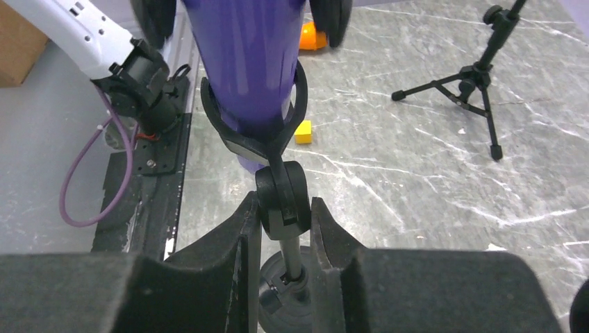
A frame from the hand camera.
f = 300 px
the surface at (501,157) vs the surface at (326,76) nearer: surface at (501,157)
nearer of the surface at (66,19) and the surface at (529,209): surface at (66,19)
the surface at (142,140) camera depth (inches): 19.4
